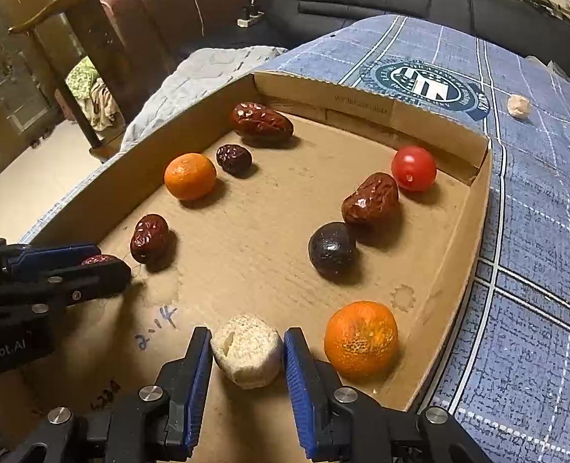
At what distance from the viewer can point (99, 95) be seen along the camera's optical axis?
143.9 centimetres

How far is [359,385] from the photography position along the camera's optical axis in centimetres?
11.7

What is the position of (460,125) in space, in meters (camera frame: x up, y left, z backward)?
(0.069, -0.114, -0.166)

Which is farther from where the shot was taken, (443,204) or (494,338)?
(443,204)

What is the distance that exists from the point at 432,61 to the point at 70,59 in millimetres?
2984

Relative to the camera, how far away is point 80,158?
165.5 cm

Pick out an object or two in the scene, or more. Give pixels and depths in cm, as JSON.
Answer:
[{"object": "orange", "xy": [361, 341], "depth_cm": 10.6}, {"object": "shallow cardboard tray", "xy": [478, 204], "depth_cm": 14.1}]

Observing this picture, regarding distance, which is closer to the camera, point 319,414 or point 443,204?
point 319,414

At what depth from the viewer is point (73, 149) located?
176.5cm

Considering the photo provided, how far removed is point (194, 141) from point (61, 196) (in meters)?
1.731

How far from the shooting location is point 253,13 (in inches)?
49.07

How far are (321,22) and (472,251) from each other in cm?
138.3

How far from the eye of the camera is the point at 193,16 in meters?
1.107

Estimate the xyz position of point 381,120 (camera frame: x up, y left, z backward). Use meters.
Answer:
(0.080, -0.071, -0.204)

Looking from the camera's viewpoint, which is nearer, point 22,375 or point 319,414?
point 319,414

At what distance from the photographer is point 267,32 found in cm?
124.3

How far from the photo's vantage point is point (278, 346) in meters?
0.110

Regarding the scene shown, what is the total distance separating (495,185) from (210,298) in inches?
8.32
